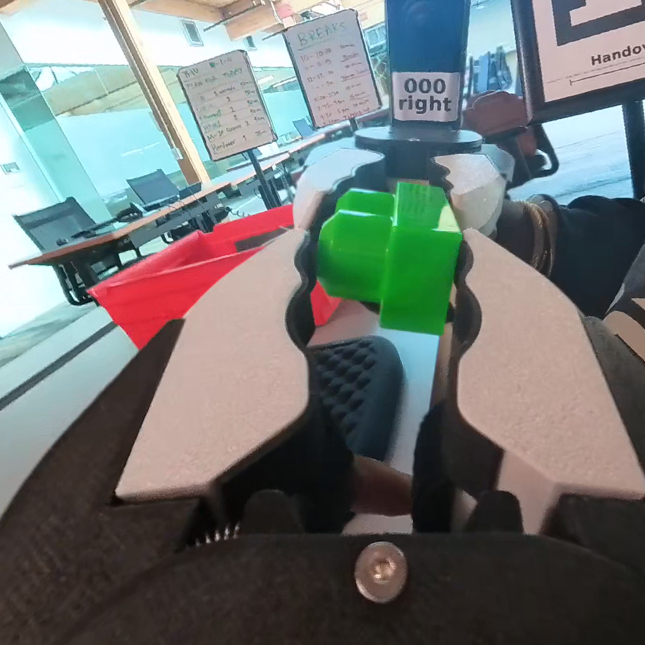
1. How far is the spot at pixel [372, 153] from the spot at pixel [174, 644] in metres? Tell me briefly.
Around 0.201 meters.
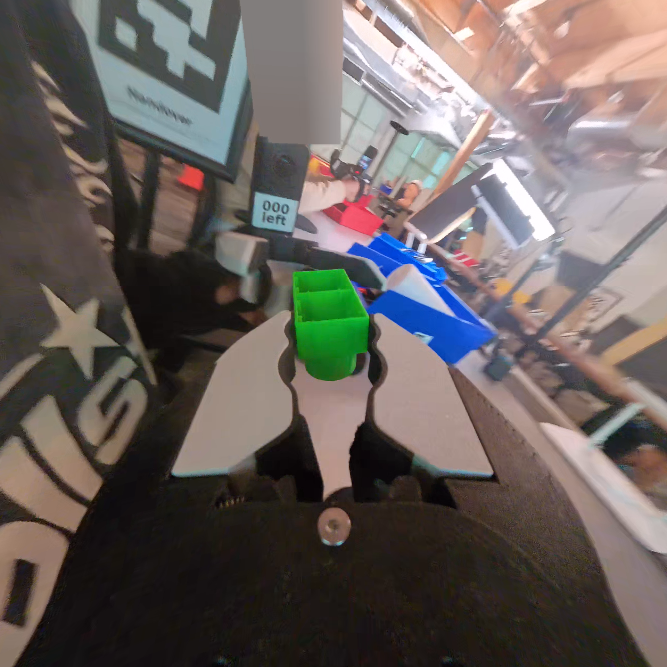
2. How far is the spot at pixel [276, 358] from the spot at pixel [82, 313] in metres? Tell me briefly.
Around 0.164 meters.
